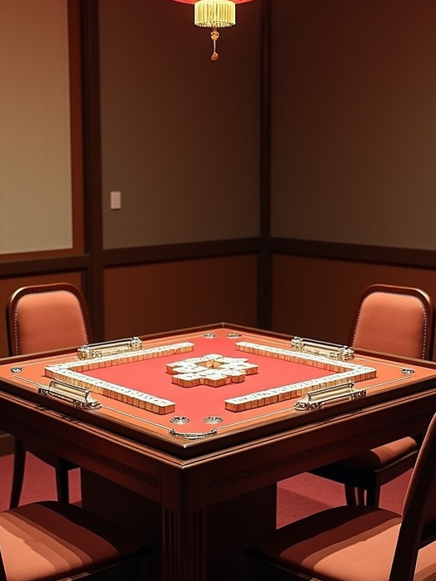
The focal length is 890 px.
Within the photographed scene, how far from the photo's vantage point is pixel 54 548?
2.05 m

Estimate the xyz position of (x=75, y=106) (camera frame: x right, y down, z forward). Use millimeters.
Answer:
(-672, -869, 4173)

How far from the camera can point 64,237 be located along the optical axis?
420 centimetres

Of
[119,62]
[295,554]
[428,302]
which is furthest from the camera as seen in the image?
[119,62]

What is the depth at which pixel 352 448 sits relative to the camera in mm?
2181

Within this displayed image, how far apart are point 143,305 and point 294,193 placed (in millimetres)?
1033

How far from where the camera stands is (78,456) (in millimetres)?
2104

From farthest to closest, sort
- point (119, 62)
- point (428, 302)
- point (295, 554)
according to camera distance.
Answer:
point (119, 62)
point (428, 302)
point (295, 554)

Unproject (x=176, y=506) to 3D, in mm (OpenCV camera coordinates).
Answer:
(-84, 437, 1804)

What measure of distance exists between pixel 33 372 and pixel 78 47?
6.98 feet

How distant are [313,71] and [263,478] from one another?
10.1ft

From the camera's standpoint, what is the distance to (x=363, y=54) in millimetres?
4382

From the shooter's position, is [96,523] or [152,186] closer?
[96,523]

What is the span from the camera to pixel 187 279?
4.67 m

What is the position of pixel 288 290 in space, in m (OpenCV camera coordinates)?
(0.38, 0.00, 4.88)

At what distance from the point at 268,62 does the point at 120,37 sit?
94 cm

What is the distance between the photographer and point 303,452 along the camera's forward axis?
205 centimetres

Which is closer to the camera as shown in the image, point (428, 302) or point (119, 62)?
point (428, 302)

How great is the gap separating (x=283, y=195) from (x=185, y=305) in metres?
0.82

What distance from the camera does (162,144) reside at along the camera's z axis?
4.49 meters

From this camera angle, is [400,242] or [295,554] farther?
[400,242]

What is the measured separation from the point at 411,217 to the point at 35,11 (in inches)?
78.3

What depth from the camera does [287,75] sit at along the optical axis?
4.75 metres
